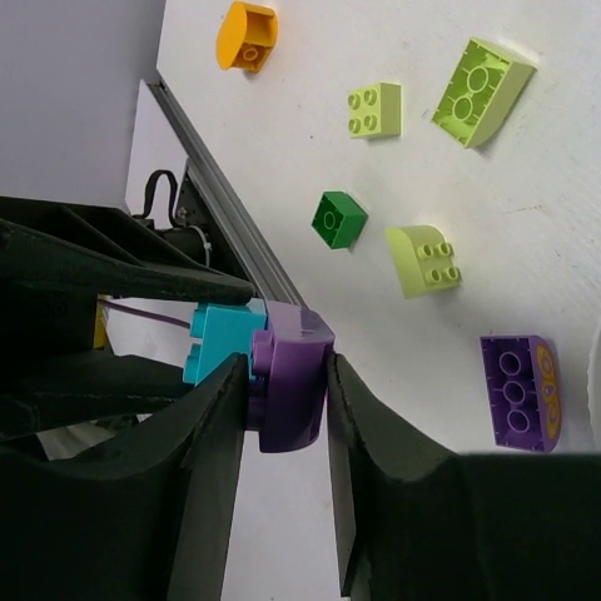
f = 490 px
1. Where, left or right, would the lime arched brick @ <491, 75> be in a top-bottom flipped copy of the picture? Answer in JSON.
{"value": "right"}
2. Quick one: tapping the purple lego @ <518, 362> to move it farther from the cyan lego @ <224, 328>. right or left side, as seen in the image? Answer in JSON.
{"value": "left"}
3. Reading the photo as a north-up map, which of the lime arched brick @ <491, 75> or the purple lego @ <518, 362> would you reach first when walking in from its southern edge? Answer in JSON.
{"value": "the purple lego"}
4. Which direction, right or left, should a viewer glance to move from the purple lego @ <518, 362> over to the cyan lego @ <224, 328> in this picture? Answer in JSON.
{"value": "left"}
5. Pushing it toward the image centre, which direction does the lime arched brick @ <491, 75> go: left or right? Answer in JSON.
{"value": "left"}
